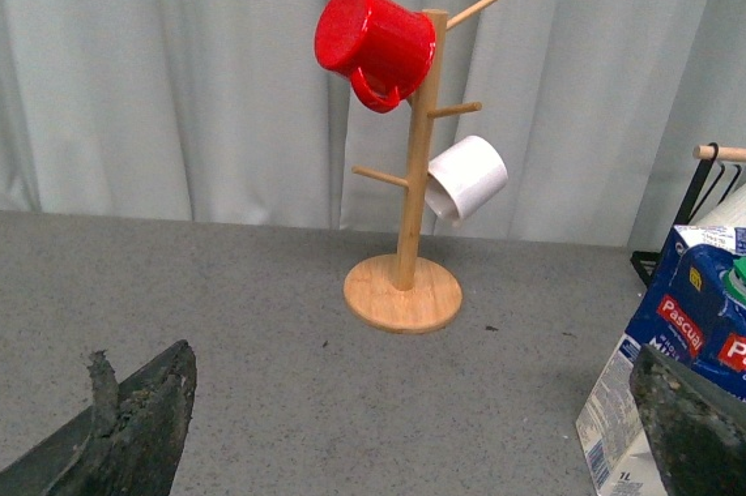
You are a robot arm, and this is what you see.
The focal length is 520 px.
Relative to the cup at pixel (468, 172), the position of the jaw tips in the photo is lower.
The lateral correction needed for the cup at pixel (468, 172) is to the right.
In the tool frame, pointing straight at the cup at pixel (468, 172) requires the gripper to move down.
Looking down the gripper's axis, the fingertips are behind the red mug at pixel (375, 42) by 0.329 metres.
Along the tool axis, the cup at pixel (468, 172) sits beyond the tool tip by 0.397 metres.
